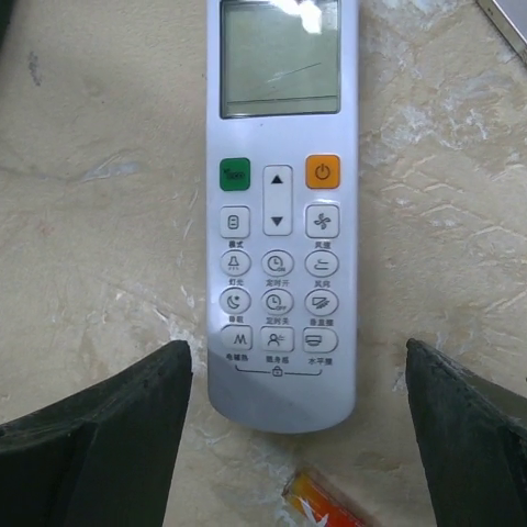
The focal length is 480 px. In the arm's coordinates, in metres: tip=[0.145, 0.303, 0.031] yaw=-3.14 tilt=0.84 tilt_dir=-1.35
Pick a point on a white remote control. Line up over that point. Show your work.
White remote control: at (282, 43)
Spot straight below the gripper: (297, 354)
Gap right in the image ~ -0.002 m
Gap up in the image ~ 0.093 m
Image right, in the arm's axes = (cos(yaw), sin(yaw)) = (cos(-3.14), sin(-3.14)) = (-1.000, -0.002)
Image up, in the arm's axes = (-sin(yaw), cos(yaw)) = (0.002, -1.000)
Move = gap right * image right + gap up * image up = -0.002 * (-1.000, -0.002) + 0.093 * (0.002, -1.000) = (0.002, -0.093) m
Goal = tip + move = (0.145, 0.303) + (0.002, -0.093) = (0.147, 0.210) m
Distance to move = sqrt(0.002**2 + (-0.093)**2) = 0.093 m
Lined up before moving (within 0.02 m)? 0.093 >= 0.02, so no
